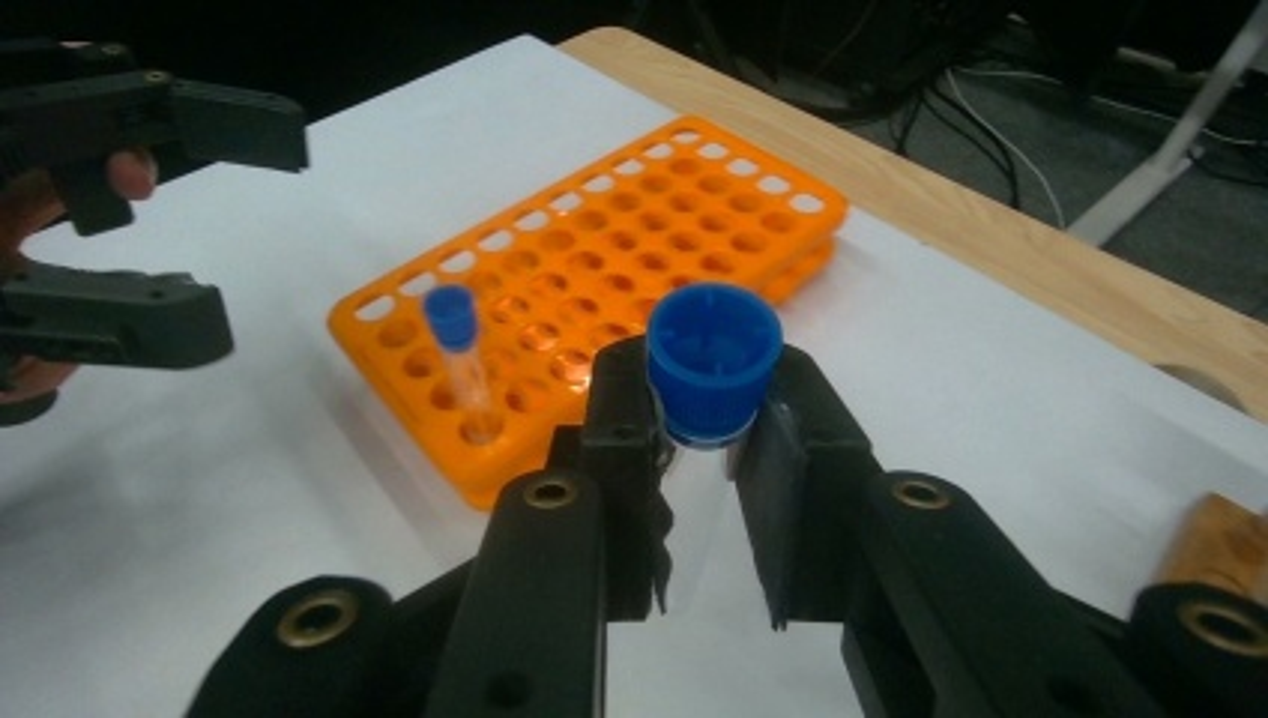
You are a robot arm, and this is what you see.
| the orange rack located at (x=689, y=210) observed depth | 350 mm. |
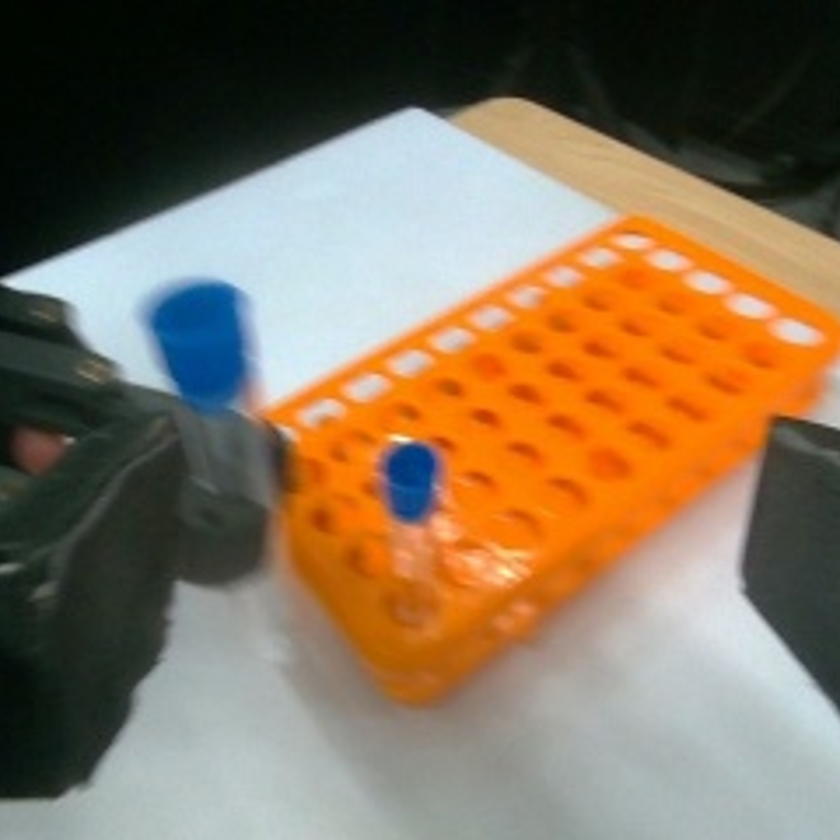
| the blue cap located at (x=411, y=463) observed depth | 196 mm. |
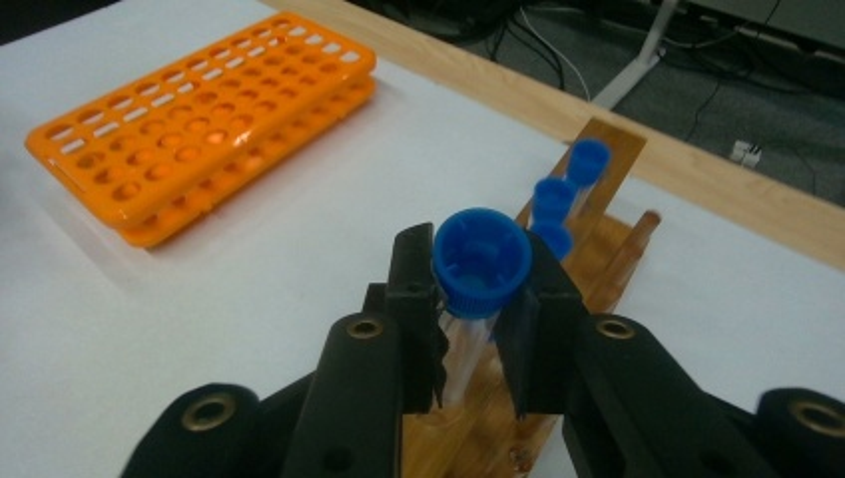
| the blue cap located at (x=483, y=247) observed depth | 85 mm. |
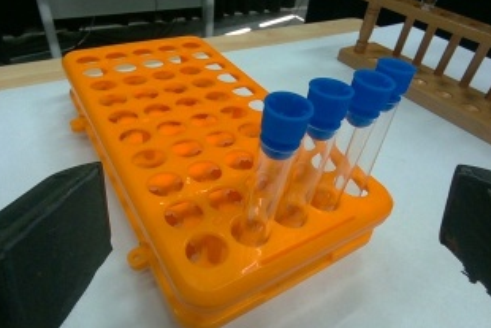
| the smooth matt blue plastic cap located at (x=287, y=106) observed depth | 117 mm. |
